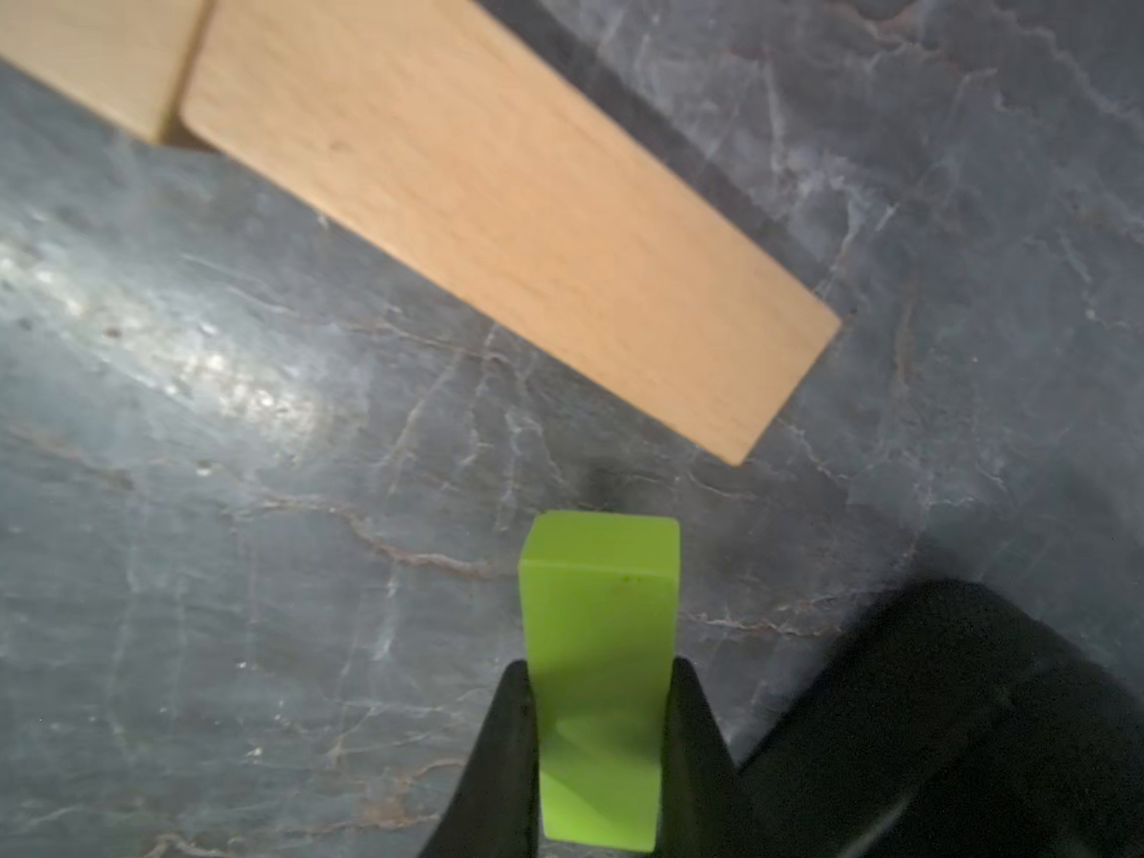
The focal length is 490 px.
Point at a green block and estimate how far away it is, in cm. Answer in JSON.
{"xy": [602, 562], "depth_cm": 7.7}
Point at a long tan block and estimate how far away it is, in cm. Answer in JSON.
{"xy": [393, 107], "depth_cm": 6.2}
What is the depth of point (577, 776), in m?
0.094
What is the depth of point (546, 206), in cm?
6.8
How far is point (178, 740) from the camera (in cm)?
10.5
